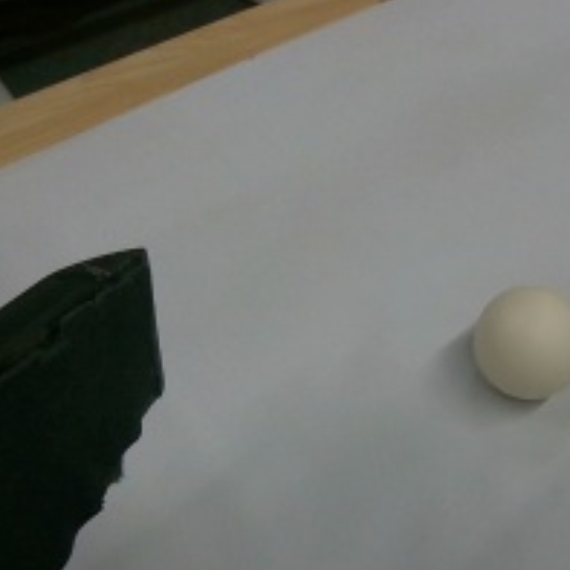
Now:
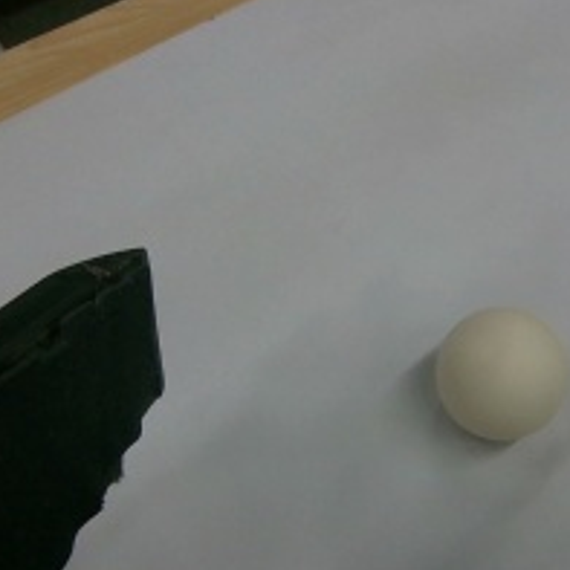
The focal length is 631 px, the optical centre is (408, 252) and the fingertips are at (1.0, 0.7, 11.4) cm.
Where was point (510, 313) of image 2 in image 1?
[537, 290]
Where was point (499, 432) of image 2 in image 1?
[530, 390]
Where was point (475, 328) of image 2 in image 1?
[507, 301]
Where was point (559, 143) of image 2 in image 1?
[566, 165]
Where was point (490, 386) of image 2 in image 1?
[522, 348]
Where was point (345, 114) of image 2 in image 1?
[371, 140]
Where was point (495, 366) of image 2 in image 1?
[526, 331]
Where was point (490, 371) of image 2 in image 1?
[522, 335]
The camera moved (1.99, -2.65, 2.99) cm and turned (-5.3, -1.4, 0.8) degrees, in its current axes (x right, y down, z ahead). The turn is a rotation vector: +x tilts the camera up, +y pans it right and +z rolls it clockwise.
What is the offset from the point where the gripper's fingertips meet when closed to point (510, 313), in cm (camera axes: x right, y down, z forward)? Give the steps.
Same point in image 1: (537, 290)
Lens distortion: small
Corrected for the turn = (537, 290) rotated by (5.3, 1.4, -0.8) degrees = (553, 230)
Parallax in y = 230 - 313 = -83 px
Pixels from centre = 230 - 252 = -22 px
Depth = (focal length · move down - pixels from centre · move ahead) / parallax = (631 · (-2.65) - (-22) · 2.99) / (-83) = (-1672.15 - (-65.78)) / (-83) = -1606.37 / (-83) = 19.4 cm
Right of the camera = (x - centre x) · depth / focal length = (510 - 408) · 19.4 / 631 = 3.1 cm
Down from the camera = (y - centre y) · depth / focal length = (313 - 252) · 19.4 / 631 = 1.9 cm
From the fingertips = (right, down, depth) - fingertips = (3.1, 1.9, 19.4) - (1.0, 0.7, 11.4) = (2.1, 1.2, 8.0) cm
Between the fingers? no
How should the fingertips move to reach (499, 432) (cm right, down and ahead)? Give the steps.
Same point in image 1: (530, 390)
Lens distortion: small
Corrected for the turn = (530, 390) rotated by (5.3, 1.4, -0.8) degrees = (546, 329)
Parallax in y = 329 - 432 = -103 px
Pixels from centre = 329 - 252 = 77 px
Depth = (focal length · move down - pixels from centre · move ahead) / parallax = (631 · (-2.65) - 77 · 2.99) / (-103) = (-1672.15 - 230.23) / (-103) = -1902.38 / (-103) = 18.5 cm
Right of the camera = (x - centre x) · depth / focal length = (499 - 408) · 18.5 / 631 = 2.7 cm
Down from the camera = (y - centre y) · depth / focal length = (432 - 252) · 18.5 / 631 = 5.3 cm
From the fingertips = (right, down, depth) - fingertips = (2.7, 5.3, 18.5) - (1.0, 0.7, 11.4) = (1.7, 4.6, 7.1) cm
Between the fingers? no
